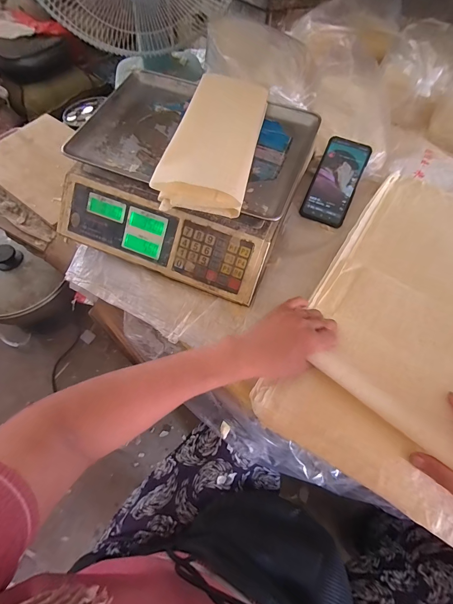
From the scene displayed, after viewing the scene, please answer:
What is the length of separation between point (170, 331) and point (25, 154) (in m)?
0.595

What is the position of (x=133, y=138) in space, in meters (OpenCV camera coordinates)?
(-0.143, -0.252, 0.478)

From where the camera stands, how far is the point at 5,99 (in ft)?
4.046

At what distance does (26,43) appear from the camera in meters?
1.391

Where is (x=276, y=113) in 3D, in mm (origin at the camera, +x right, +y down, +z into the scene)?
(80, -306, 503)

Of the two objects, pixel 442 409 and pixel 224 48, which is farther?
pixel 224 48

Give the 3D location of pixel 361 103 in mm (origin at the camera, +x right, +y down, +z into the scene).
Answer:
(241, -354, 552)

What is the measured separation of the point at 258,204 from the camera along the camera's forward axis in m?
0.424

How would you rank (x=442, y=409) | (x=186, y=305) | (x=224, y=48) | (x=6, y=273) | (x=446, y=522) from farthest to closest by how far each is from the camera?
(x=6, y=273) → (x=224, y=48) → (x=186, y=305) → (x=442, y=409) → (x=446, y=522)

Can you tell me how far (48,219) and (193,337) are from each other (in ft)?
1.462

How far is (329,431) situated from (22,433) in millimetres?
304

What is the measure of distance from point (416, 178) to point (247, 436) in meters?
0.529

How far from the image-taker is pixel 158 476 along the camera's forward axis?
46.6 cm

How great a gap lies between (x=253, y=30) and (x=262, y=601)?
83.1 centimetres

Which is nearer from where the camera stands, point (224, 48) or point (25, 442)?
point (25, 442)

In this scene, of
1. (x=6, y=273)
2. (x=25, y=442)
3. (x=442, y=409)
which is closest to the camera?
(x=25, y=442)

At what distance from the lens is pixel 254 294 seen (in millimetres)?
460

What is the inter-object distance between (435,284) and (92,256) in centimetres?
53.3

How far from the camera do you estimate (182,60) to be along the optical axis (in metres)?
0.819

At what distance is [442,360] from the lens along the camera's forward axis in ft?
1.289

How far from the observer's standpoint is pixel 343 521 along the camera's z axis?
743 millimetres

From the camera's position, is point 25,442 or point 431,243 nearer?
point 25,442

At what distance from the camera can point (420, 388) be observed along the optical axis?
37.7 cm
